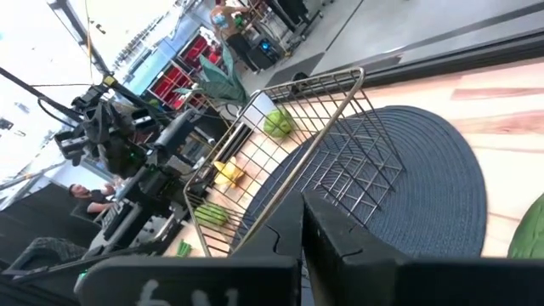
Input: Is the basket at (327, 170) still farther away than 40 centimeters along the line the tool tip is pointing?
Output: No
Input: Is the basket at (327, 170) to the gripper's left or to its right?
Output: Confirmed: right.
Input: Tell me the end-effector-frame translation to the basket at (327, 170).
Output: It's 6.5 centimeters right, 10.6 centimeters down and 27.1 centimeters forward.
